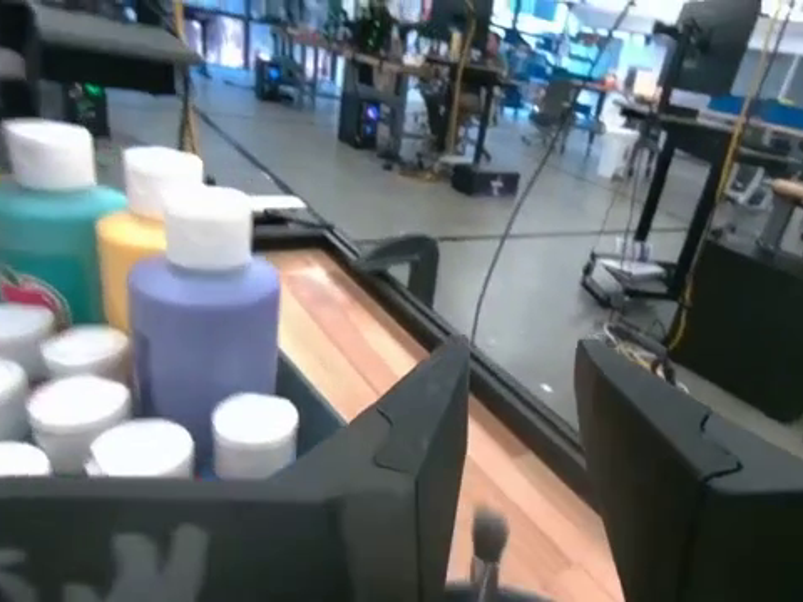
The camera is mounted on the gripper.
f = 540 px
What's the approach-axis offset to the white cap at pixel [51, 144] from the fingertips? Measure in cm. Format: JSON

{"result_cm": 12.1}

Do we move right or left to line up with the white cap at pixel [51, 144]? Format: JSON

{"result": "left"}

